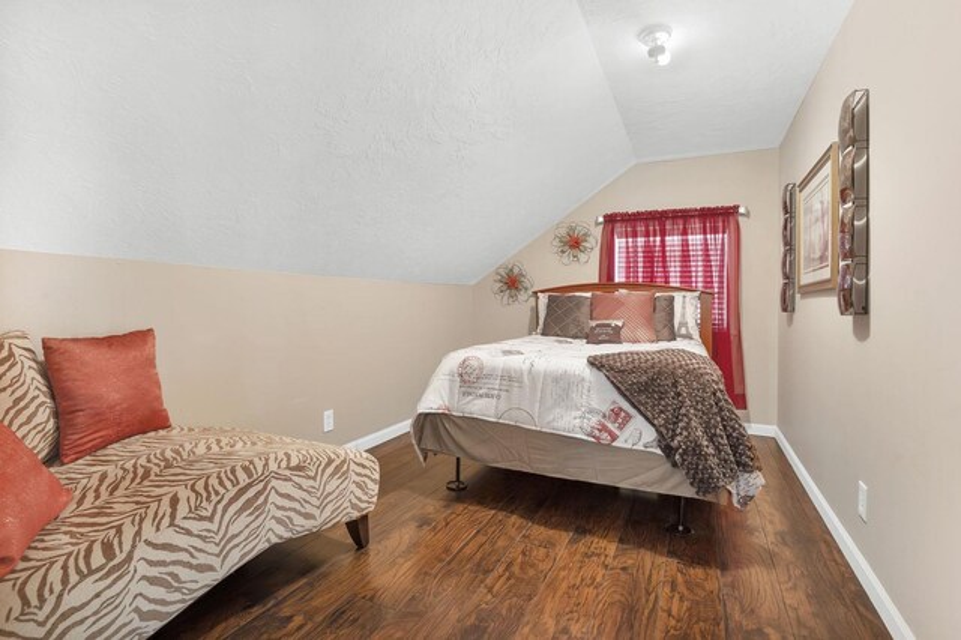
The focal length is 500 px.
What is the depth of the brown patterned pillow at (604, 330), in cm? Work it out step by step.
Edge pixels: (587, 332), (621, 332)
Real size ~ 23.0 cm
Size in pixels = 621 - 587 = 34 px
Distance = focal length * real size / size in pixels = 500 * 23.0 / 34 = 338.2 cm
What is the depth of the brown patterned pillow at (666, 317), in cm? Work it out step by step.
Edge pixels: (663, 293), (665, 341)
Real size ~ 32.7 cm
Size in pixels = sqrt((665 - 663)**2 + (341 - 293)**2) = 48 px
Distance = focal length * real size / size in pixels = 500 * 32.7 / 48 = 340.6 cm
